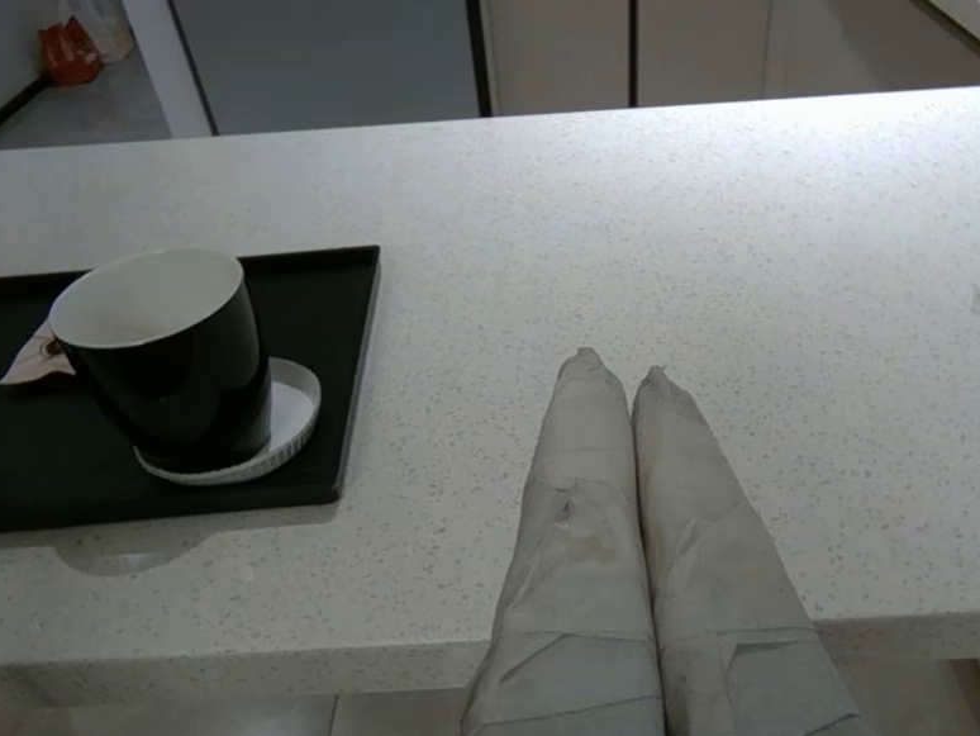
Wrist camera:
the cup physical width: 0.081 m.
the cup real-world length: 0.115 m.
shallower of the cup and the white saucer: The cup.
